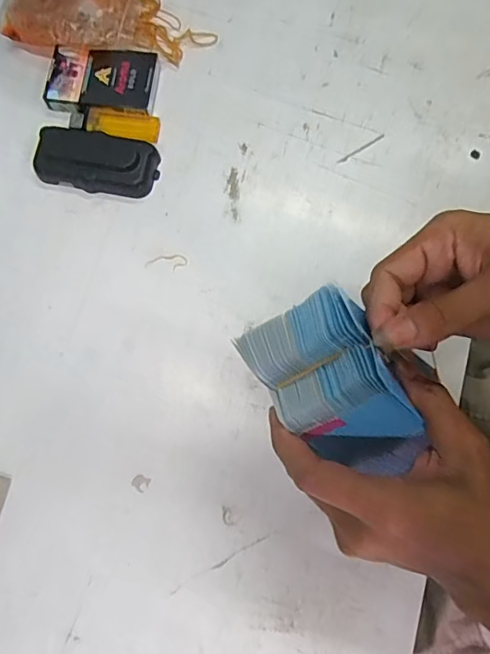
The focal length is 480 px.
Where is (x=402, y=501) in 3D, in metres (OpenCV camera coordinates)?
(0.077, 0.085, 0.237)

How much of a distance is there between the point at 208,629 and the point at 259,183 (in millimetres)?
366

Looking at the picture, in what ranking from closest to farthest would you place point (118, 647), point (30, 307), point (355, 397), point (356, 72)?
1. point (355, 397)
2. point (118, 647)
3. point (30, 307)
4. point (356, 72)

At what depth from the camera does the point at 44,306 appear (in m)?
0.41

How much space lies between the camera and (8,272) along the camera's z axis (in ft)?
1.39

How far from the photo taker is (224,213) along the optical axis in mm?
436

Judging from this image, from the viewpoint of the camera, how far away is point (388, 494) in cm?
23.9

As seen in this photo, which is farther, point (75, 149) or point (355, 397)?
point (75, 149)

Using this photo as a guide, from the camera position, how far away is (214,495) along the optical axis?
38.2 cm

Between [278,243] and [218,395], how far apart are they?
145 mm

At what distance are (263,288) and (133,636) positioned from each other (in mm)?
288

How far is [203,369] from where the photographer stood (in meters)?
0.40

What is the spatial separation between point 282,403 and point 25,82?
0.40 meters

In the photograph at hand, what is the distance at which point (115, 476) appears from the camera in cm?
38.4

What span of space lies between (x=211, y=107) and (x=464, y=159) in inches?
9.46

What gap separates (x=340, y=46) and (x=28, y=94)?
30.1 cm

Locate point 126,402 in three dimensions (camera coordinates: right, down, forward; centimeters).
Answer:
(-9.7, 6.2, 39.6)

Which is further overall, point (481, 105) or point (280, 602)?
point (481, 105)

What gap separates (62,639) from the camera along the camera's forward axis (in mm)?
356

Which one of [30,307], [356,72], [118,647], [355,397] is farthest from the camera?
[356,72]

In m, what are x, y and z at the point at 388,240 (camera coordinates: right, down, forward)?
(0.127, -0.077, 0.428)

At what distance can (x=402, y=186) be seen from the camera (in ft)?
1.44

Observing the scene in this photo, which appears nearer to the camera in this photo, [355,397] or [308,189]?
[355,397]
